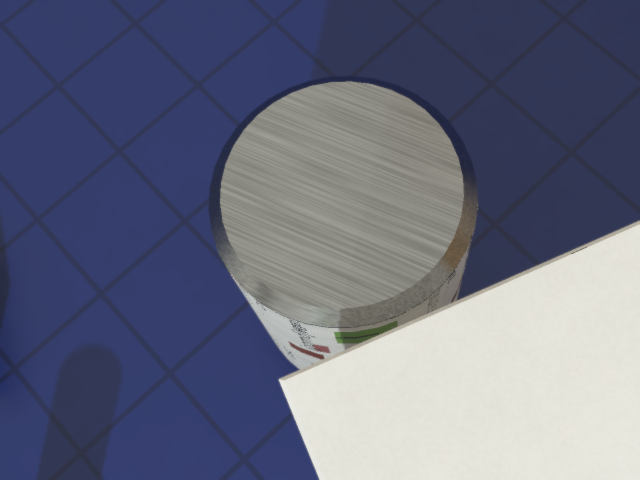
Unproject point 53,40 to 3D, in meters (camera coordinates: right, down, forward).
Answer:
(-0.119, -0.089, 0.387)

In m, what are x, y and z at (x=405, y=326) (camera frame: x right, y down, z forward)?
(0.015, 0.015, 0.152)

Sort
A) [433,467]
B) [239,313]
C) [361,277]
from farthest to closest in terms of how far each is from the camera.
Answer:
1. [239,313]
2. [361,277]
3. [433,467]

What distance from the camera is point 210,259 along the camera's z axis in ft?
1.14

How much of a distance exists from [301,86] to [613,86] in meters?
0.17

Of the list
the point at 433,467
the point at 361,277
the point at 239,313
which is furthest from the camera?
the point at 239,313

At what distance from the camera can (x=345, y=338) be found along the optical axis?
0.24 metres

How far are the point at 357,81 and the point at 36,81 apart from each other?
0.638 ft

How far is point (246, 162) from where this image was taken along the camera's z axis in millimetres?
238

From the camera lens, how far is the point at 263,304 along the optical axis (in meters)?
0.23

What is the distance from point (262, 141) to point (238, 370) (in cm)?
12.1

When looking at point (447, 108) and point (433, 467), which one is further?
point (447, 108)

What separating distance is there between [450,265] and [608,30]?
0.19 meters

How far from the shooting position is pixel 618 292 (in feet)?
0.49

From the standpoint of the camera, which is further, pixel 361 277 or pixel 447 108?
pixel 447 108

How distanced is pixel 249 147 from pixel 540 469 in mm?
129

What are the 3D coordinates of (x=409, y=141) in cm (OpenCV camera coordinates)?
(2.4, -2.7, 23.6)

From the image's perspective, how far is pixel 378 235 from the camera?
22.8 cm

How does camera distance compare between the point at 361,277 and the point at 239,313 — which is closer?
the point at 361,277

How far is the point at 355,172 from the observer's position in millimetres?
235

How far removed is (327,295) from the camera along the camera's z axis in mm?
224

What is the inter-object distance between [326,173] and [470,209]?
4.0cm

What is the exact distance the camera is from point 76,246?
0.35 metres
